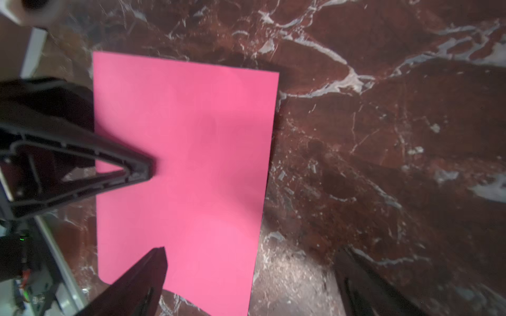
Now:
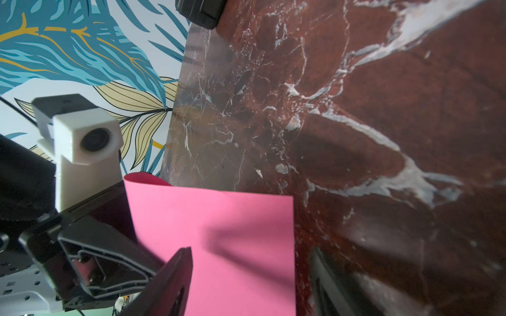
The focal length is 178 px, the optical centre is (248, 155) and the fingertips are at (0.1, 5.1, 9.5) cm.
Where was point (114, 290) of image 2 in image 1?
[60, 202]
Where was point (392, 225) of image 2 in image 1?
[339, 109]
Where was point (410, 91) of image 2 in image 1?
[355, 27]
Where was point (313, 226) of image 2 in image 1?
[284, 124]
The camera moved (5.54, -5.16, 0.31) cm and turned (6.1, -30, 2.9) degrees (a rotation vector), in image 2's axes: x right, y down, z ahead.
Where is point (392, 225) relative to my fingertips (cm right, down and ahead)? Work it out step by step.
In image 1: (339, 109)
Lens distortion: small
Corrected for the turn = (339, 109) rotated by (-6.1, 30, -2.9) degrees = (510, 97)
Shift in y = 97 - 225 = -128 px
Pixels from centre = 97 - 155 = -58 px
Depth = (focal length × move down - pixels from centre × move ahead) / shift = (178 × (-5.16) - (-58) × 0.31) / (-128) = (-918.48 - (-17.98)) / (-128) = -900.5 / (-128) = 7.0 cm
Right of the camera ≈ 5.7 cm
Down from the camera ≈ 2.6 cm
Offset = (right, down, depth) - fingertips = (5.7, 2.6, 7.0) - (0.1, 5.1, 9.5) = (5.6, -2.5, -2.5) cm
Would closing now pinch that exact spot? no
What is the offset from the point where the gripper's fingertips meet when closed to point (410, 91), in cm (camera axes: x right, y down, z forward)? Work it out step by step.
In image 1: (355, 27)
Lens distortion: small
Corrected for the turn = (355, 27) rotated by (-6.1, 30, -2.9) degrees = (526, -30)
Shift in y = -30 - 91 = -121 px
Pixels from centre = -30 - 155 = -185 px
Depth = (focal length × move down - pixels from centre × move ahead) / shift = (178 × (-5.16) - (-185) × 0.31) / (-121) = (-918.48 - (-57.35)) / (-121) = -861.13 / (-121) = 7.1 cm
Right of the camera ≈ 6.5 cm
Down from the camera ≈ -2.4 cm
Offset = (right, down, depth) - fingertips = (6.5, -2.4, 7.1) - (0.1, 5.1, 9.5) = (6.4, -7.5, -2.4) cm
Would closing now pinch that exact spot? no
